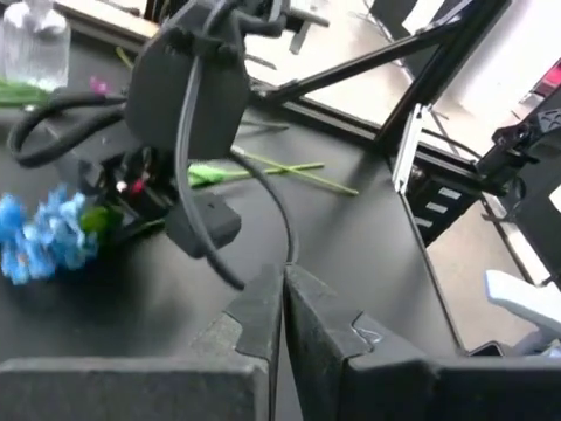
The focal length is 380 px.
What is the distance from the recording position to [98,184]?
0.228m

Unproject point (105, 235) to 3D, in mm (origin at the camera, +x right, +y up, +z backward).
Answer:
(-149, -21, -310)

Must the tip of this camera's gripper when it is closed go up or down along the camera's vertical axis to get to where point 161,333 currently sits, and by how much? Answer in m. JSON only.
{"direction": "down", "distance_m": 0.080}

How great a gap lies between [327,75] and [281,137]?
0.427ft

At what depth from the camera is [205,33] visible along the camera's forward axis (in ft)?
0.589

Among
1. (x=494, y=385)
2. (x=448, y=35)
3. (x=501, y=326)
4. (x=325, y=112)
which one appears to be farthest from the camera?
(x=501, y=326)

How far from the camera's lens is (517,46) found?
144.62 inches

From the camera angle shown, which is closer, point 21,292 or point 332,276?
point 21,292

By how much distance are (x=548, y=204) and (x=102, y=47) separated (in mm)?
2745

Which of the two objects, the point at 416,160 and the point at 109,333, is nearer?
the point at 109,333

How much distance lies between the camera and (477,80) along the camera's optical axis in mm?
3932

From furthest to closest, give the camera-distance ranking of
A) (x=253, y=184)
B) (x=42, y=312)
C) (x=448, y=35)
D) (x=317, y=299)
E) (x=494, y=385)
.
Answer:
(x=448, y=35)
(x=253, y=184)
(x=42, y=312)
(x=317, y=299)
(x=494, y=385)

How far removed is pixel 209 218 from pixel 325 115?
0.494 metres

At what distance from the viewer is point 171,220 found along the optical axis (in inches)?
10.40

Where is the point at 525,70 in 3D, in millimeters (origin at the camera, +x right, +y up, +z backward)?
(2275, 1304, -3724)

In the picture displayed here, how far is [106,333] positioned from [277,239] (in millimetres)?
211

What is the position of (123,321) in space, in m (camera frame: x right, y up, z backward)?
(-0.127, -0.089, -0.293)

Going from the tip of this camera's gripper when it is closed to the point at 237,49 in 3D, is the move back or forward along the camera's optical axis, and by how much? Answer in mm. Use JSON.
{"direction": "forward", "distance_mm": 76}

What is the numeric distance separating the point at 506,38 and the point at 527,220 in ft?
6.657

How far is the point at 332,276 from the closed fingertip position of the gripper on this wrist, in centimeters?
32.8

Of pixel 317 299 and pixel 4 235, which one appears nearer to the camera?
pixel 317 299

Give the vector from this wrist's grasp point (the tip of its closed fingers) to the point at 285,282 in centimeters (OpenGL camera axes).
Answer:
(0.1, 0.3, 1.7)

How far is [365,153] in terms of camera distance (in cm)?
67.9

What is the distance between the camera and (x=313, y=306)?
0.077 m

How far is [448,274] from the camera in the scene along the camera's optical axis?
2172mm

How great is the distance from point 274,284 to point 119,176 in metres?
0.191

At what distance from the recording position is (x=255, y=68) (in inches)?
28.55
